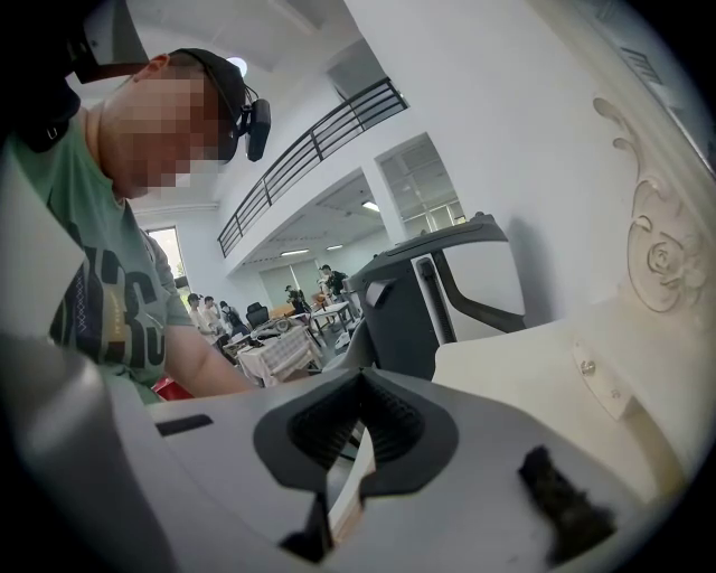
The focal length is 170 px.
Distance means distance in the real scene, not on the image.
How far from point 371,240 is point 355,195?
164.7 centimetres

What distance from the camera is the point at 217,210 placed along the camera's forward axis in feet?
13.774

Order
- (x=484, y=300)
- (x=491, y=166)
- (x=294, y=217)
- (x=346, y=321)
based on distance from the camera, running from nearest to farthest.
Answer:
(x=484, y=300) < (x=491, y=166) < (x=294, y=217) < (x=346, y=321)

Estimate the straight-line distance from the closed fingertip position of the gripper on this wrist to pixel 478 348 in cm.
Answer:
41.1

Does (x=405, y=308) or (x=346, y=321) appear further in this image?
(x=346, y=321)

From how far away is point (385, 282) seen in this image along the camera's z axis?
61.7 cm

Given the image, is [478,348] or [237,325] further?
[237,325]

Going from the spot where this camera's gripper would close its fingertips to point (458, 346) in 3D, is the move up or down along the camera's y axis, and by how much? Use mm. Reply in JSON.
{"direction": "down", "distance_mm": 106}

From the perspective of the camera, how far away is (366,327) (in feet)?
2.773

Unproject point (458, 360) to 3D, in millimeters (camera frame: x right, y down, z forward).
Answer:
(234, 179, 363)

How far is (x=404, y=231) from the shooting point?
2.168 m

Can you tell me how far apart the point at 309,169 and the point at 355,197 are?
51.12 inches

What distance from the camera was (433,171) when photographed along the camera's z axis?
3085 millimetres

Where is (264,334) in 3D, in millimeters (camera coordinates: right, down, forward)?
(-1062, 505, 1659)

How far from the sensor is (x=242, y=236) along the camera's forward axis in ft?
12.622

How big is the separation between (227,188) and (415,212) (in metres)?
5.567

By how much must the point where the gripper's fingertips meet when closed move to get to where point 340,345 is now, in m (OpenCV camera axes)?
(-0.197, 0.490, 1.434)

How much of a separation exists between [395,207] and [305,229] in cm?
313.7

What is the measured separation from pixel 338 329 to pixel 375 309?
320.9cm

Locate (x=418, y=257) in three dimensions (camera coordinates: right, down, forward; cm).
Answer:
(19.2, -10.1, 55.5)

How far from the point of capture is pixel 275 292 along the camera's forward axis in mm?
5227

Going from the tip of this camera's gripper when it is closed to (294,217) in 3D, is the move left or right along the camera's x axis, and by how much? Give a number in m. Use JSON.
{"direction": "left", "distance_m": 1.314}

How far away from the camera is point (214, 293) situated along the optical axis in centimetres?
403.4

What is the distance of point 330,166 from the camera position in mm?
2318

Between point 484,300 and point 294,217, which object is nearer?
point 484,300

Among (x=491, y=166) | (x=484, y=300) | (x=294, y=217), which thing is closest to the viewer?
(x=484, y=300)

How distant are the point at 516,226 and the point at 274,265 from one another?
625.5 cm
